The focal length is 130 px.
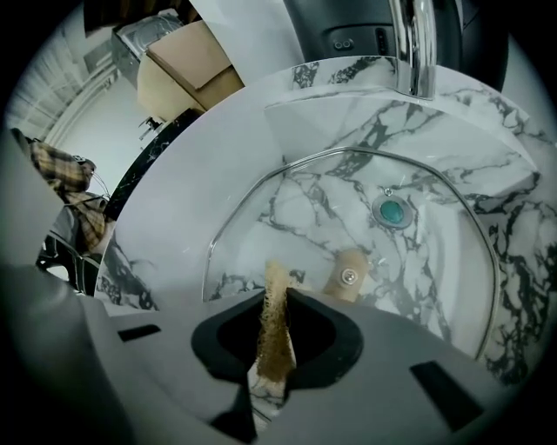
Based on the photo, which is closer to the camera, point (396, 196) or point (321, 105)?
point (321, 105)

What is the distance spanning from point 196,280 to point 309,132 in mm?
260

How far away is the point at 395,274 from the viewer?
117 mm

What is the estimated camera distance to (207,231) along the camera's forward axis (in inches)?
6.22

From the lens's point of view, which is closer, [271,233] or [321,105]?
[321,105]

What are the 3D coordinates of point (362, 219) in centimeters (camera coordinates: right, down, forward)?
(11.2, -0.6, 16.3)

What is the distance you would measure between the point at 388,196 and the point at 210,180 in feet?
0.803

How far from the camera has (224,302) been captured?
0.075m

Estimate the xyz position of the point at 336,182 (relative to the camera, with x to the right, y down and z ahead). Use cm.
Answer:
(9.4, -6.8, 20.6)

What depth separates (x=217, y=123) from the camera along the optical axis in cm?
12.2

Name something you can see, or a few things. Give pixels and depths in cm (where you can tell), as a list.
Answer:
- white marble-veined sink (218, 140): 13.2 cm
- round clear glass pot lid (344, 247)

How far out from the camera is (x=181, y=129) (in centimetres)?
36.8

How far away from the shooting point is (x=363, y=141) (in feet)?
0.434

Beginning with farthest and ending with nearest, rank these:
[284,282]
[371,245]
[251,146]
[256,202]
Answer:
[256,202] > [251,146] > [371,245] > [284,282]

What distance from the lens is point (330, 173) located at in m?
0.213

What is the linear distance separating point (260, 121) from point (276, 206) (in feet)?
0.451

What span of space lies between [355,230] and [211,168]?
196 millimetres

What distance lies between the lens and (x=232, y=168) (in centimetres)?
16.1
